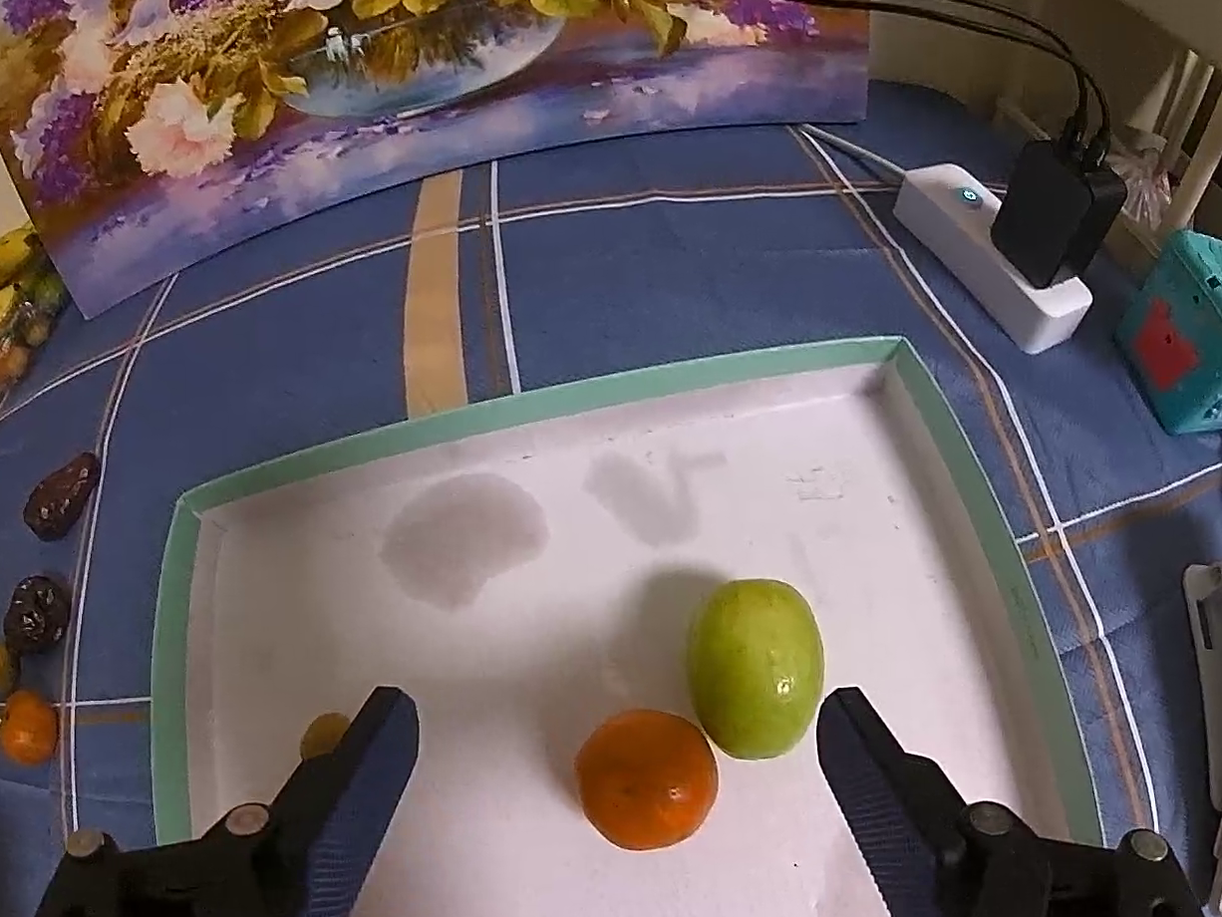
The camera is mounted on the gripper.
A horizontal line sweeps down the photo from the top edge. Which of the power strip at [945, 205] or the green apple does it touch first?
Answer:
The power strip.
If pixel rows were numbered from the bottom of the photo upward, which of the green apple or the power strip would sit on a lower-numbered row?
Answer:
The green apple.
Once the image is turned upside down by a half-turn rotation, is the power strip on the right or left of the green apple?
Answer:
Left.
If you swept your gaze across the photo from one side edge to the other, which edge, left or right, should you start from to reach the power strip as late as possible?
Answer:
Left.
